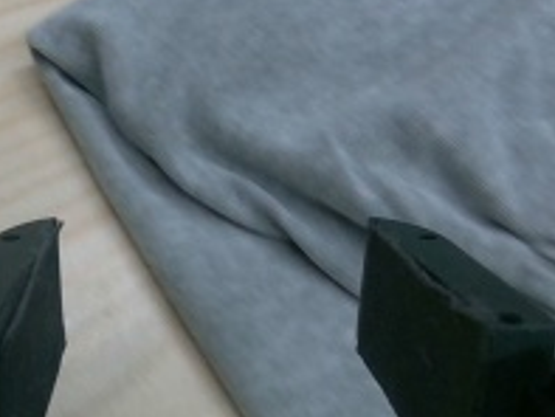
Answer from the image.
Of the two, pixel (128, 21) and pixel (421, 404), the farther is pixel (128, 21).
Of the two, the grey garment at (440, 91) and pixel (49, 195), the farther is the grey garment at (440, 91).
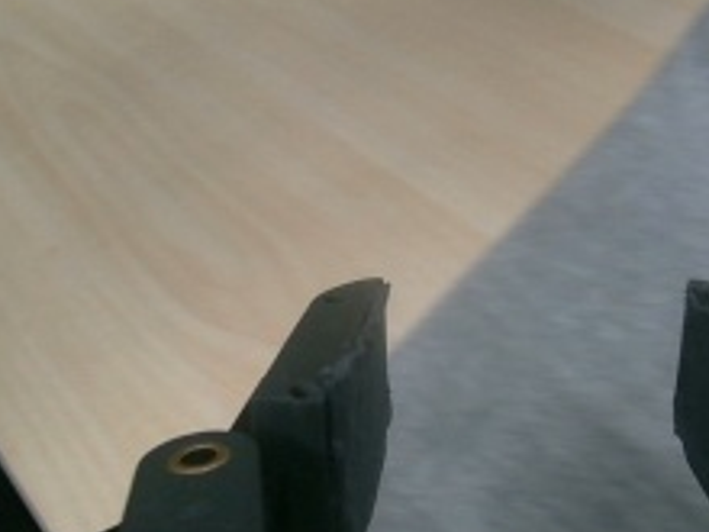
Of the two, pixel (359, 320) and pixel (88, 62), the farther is pixel (88, 62).
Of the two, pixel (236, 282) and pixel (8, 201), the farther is pixel (8, 201).
